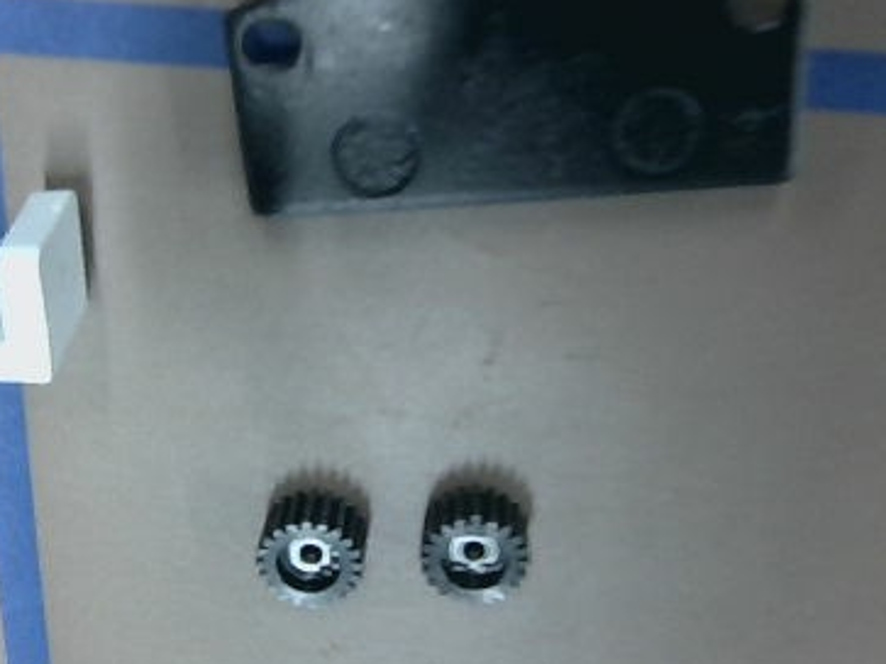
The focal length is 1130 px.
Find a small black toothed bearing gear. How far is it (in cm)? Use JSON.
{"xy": [313, 533], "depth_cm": 21.8}
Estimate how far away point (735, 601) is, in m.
0.23
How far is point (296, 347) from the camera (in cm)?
21.2
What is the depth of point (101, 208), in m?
0.20
